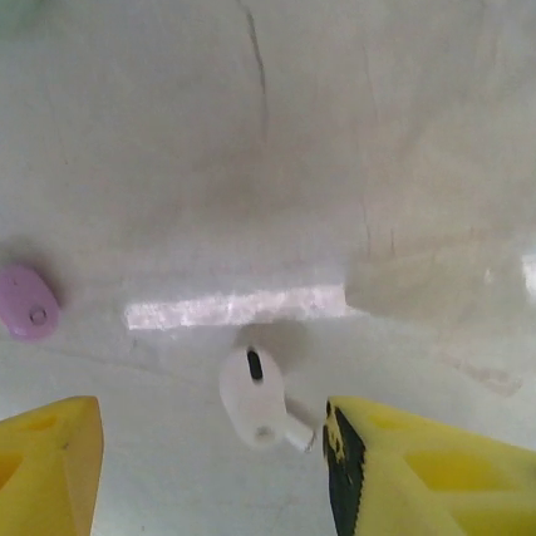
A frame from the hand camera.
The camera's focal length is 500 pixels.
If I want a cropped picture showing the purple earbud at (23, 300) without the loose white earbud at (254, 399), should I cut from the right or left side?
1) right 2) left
1
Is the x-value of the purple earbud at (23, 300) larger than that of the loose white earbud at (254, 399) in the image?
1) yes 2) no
2
